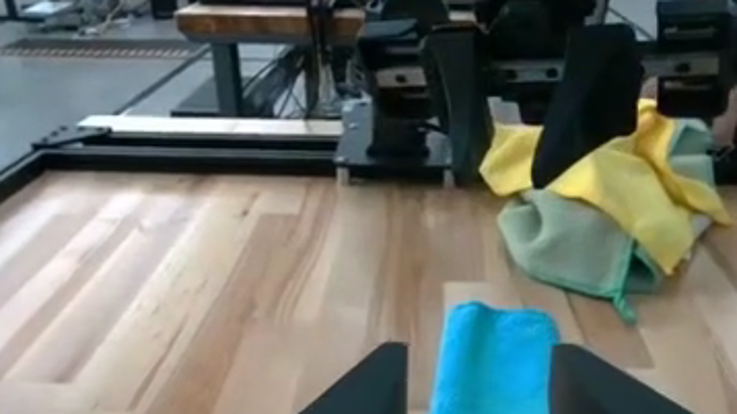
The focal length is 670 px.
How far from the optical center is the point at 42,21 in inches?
211.14

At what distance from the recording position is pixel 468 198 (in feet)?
2.109

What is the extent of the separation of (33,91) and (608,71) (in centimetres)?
436.4

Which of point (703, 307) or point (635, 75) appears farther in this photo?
point (703, 307)

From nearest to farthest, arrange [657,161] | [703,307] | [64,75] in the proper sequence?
[703,307], [657,161], [64,75]

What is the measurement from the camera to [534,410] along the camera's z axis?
14.30 inches

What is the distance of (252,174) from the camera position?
70.9cm

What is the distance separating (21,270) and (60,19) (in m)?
5.485

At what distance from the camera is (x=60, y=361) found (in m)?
0.423

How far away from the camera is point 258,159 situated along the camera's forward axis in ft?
2.329

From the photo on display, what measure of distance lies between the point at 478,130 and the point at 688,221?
0.890 ft

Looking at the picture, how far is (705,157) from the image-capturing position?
626mm

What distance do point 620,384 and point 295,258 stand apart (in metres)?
0.466

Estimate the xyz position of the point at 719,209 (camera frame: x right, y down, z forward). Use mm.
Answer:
(310, 1, 563)

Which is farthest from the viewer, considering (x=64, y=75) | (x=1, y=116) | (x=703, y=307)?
(x=64, y=75)

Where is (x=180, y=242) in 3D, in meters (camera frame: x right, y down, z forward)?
(-0.156, 0.030, 0.573)

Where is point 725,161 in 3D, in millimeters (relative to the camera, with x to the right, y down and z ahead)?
(362, -47, 649)

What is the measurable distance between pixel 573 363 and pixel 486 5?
280mm

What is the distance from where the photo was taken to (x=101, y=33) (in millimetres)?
5427

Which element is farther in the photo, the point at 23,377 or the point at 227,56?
the point at 227,56

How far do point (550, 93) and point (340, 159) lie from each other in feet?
1.162

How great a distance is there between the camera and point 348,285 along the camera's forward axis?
1.642 feet

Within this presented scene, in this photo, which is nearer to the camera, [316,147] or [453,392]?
[453,392]
